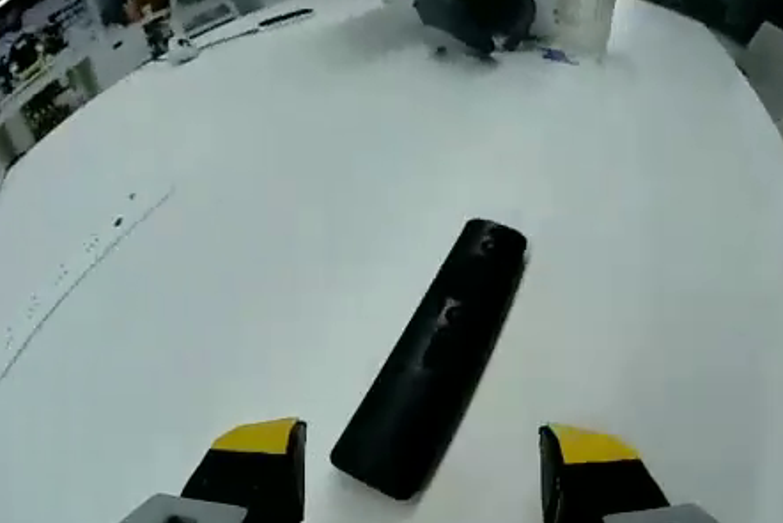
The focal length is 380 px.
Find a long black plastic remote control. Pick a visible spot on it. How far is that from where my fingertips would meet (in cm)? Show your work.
Where the fingertips would meet: pixel (421, 381), depth ≈ 12.4 cm
Long black plastic remote control: pixel (434, 357), depth ≈ 15.9 cm
Ahead = object depth − fingertip depth = 15.9 − 12.4 = 3.5 cm
Right of the fingertips ≈ 0.5 cm
Down from the fingertips ≈ 0.2 cm
Distance = √(ahead² + right² + down²) = √(3.5² + 0.5² + 0.2²) = 3.5 cm
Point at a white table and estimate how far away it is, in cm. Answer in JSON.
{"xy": [197, 263], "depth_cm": 21.4}
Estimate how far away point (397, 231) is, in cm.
23.1
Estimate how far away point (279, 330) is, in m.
0.18
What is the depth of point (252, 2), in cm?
200.4
